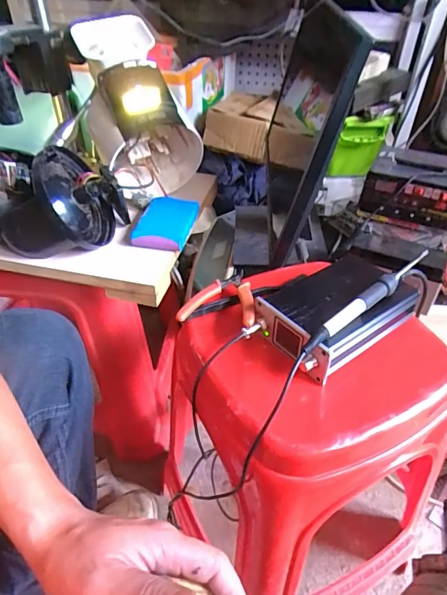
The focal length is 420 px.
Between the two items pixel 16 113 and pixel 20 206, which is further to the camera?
pixel 16 113

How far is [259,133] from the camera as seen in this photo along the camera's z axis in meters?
1.074

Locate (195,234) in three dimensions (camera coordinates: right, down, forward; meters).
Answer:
(-0.081, -0.185, 1.215)

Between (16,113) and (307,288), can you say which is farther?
(16,113)

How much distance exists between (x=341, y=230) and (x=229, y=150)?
431mm

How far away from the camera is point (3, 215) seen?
0.489 meters

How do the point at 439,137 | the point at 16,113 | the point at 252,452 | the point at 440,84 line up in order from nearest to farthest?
the point at 252,452 < the point at 16,113 < the point at 440,84 < the point at 439,137

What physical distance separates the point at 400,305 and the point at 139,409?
0.491 metres

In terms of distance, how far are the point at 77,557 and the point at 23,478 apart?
75mm

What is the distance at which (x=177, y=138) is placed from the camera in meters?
0.657

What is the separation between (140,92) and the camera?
1.815 feet

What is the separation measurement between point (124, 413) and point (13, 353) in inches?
14.71

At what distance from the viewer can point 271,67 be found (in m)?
1.400

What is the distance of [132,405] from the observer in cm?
73.5

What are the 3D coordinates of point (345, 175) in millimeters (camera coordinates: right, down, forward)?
(352, -354, 1205)

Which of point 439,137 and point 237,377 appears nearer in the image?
point 237,377

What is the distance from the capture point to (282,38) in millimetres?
1188

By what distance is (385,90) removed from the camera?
109.2cm

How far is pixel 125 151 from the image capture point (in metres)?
0.567

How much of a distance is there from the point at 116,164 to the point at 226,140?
23.39 inches

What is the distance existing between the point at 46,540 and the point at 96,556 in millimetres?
44

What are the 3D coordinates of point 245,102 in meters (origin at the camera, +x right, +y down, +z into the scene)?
(0.062, -0.561, 1.200)

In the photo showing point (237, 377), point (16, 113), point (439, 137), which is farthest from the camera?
point (439, 137)
